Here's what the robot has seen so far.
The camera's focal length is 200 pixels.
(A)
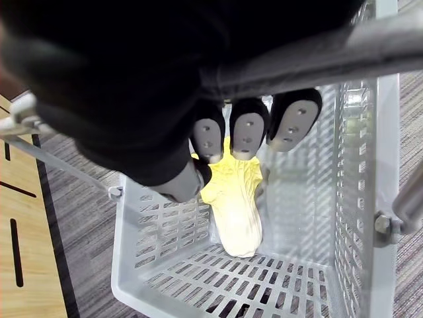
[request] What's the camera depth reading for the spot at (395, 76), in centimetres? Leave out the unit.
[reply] 11.2
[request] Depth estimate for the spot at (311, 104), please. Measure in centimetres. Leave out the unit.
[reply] 7.5
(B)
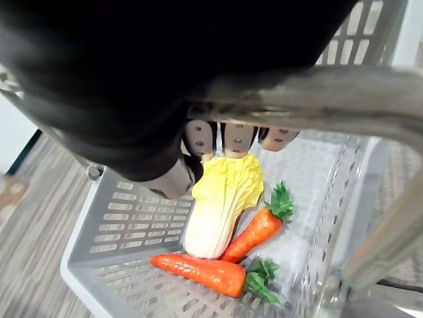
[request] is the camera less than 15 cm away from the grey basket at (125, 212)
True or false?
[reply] false
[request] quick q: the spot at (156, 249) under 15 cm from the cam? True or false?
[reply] false
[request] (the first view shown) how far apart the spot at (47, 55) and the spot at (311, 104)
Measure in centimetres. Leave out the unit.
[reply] 8.0
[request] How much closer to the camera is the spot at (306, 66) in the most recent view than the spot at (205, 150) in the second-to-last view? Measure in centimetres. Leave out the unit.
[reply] 4.9
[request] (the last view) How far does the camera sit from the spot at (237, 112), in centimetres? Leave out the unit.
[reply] 6.2
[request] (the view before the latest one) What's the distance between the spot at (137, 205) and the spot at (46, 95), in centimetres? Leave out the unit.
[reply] 21.8
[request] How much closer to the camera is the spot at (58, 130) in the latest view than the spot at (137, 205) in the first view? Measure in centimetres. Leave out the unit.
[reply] 18.9
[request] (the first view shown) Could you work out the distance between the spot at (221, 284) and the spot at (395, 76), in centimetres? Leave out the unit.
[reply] 25.3
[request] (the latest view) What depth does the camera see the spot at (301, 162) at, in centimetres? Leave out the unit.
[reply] 33.6
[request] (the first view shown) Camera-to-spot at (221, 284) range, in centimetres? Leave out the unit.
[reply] 24.3
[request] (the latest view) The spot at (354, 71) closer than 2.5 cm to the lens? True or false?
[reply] false
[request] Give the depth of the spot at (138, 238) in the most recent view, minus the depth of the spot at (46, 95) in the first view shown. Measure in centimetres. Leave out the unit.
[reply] 27.5
